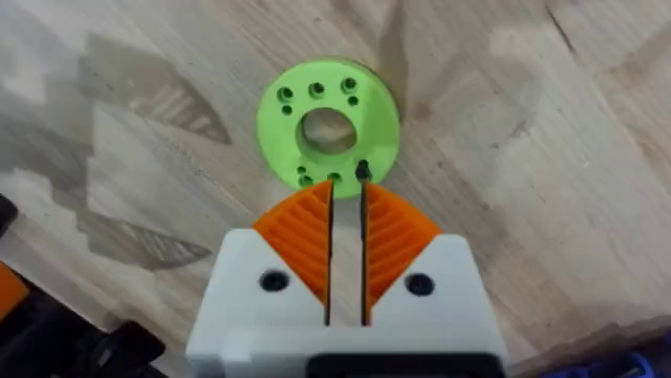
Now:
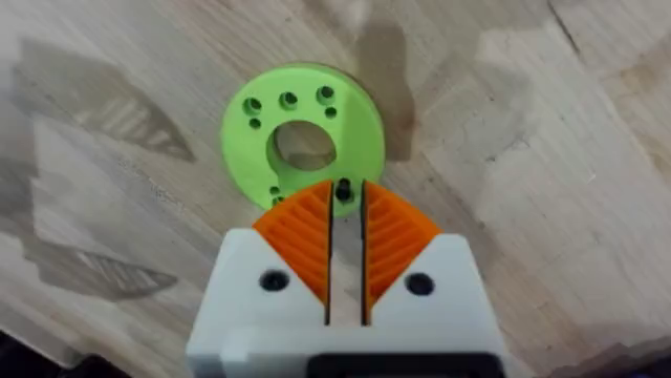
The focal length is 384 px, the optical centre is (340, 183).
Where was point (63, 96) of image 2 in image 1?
[120, 84]
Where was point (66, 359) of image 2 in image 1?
[105, 324]
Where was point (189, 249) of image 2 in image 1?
[222, 224]
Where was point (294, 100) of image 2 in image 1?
[321, 89]
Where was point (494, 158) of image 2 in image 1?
[497, 145]
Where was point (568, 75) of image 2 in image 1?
[565, 71]
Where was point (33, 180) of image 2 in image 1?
[88, 158]
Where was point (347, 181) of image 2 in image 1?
[366, 162]
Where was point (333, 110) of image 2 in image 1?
[355, 99]
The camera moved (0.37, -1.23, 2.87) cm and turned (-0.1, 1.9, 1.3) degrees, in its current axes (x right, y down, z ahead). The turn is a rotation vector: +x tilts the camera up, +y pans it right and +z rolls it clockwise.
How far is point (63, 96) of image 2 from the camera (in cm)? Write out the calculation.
Match in image 1: (120, 84)
Lens distortion: small
With the camera's turn undone = (120, 84) rotated by (0.1, -1.9, -1.3) degrees = (100, 87)
Shift in x = 100 - 63 = 37 px
Pixels from centre = 100 - 340 = -240 px
Depth = (focal length · move right - pixels from centre · move ahead) / shift = (384 · 0.37 - (-240) · 2.87) / 37 = (142.08 - (-688.8)) / 37 = 830.88 / 37 = 22.5 cm
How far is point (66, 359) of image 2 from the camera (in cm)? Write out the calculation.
Match in image 1: (105, 324)
Lens distortion: small
With the camera's turn undone = (105, 324) rotated by (0.1, -1.9, -1.3) degrees = (91, 332)
Shift in y = 332 - 359 = -27 px
Pixels from centre = 332 - 183 = 149 px
Depth = (focal length · move down - pixels from centre · move ahead) / shift = (384 · (-1.23) - 149 · 2.87) / (-27) = (-472.32 - 427.63) / (-27) = -899.95 / (-27) = 33.3 cm
